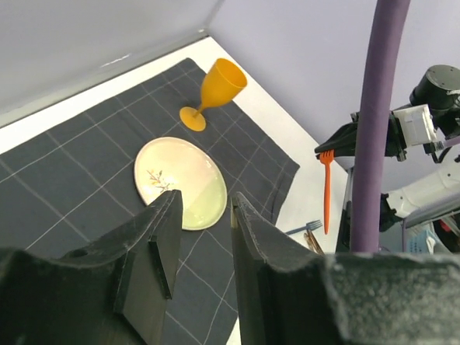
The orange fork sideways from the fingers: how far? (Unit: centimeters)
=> right: 18.7
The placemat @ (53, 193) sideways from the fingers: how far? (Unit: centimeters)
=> left: 24.7
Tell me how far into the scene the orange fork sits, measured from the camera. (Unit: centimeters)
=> 50.8
